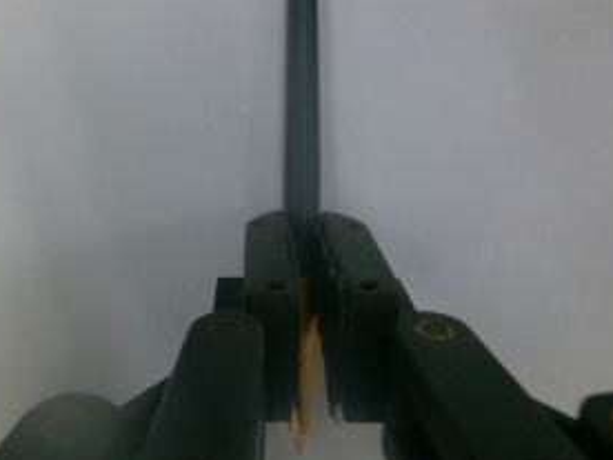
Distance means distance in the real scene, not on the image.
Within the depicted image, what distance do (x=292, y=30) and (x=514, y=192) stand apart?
0.203 ft

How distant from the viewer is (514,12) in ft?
0.37

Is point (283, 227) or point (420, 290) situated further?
point (420, 290)

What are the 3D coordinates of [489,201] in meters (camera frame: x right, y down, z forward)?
(0.041, -0.007, 0.113)

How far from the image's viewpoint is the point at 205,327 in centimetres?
6.6

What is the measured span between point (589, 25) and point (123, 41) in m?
0.10

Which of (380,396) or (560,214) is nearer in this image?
(380,396)

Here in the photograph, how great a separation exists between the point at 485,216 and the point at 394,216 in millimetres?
21

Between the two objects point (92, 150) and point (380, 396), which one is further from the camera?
point (92, 150)

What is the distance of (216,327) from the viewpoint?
6.6 centimetres

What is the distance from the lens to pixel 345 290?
0.07 m

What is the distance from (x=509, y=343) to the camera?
0.12m

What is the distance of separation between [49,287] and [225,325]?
0.212 feet

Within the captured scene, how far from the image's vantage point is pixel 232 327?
0.218ft

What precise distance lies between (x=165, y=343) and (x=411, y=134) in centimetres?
7.4

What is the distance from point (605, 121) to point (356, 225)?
0.209 feet

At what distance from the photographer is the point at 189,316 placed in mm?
111

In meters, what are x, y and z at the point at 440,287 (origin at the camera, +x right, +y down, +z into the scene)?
(0.030, 0.013, 0.114)

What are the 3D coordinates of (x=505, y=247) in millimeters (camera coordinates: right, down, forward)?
(45, 4, 114)

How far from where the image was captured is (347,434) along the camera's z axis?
106 mm

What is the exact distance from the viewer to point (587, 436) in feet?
0.19
